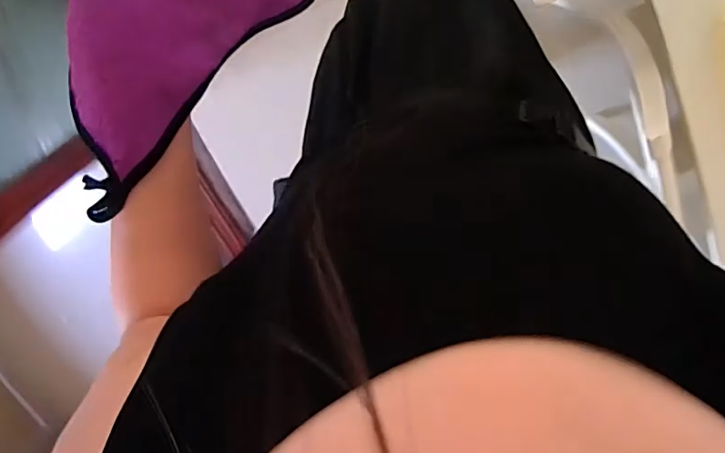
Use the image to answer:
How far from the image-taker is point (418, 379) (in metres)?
0.205

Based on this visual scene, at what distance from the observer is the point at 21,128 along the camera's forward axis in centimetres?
115.0

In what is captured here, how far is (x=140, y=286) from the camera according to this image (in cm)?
36.5

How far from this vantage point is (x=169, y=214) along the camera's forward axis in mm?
351
